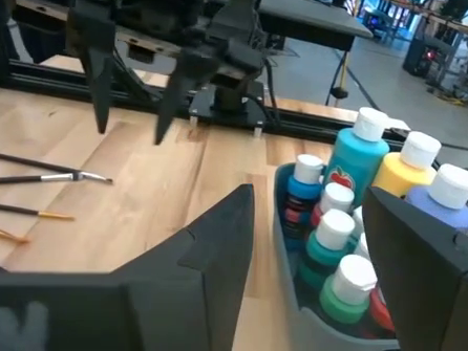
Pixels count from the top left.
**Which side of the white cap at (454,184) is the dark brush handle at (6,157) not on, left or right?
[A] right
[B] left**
A

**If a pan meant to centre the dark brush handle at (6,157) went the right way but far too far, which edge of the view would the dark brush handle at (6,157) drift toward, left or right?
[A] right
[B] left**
A

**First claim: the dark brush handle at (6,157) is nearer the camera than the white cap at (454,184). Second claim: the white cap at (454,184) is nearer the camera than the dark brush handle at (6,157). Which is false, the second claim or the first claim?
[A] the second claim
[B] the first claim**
B

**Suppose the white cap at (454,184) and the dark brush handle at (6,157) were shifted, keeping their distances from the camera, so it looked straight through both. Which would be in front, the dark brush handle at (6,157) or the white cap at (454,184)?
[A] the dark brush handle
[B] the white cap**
B

